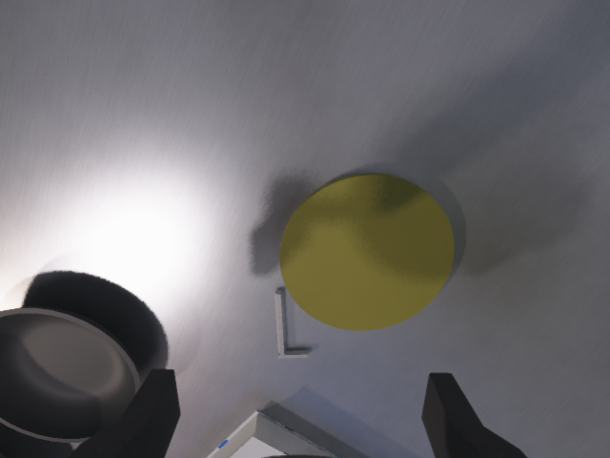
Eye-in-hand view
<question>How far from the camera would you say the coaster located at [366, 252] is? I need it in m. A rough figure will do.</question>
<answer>0.18</answer>
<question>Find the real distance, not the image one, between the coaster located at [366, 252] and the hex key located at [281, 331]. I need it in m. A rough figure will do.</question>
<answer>0.06</answer>
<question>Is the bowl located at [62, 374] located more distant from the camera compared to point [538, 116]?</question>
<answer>yes</answer>
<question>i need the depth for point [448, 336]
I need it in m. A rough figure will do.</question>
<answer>0.21</answer>
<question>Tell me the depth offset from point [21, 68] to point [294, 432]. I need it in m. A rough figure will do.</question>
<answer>0.08</answer>
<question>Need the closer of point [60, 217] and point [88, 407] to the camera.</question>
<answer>point [60, 217]</answer>
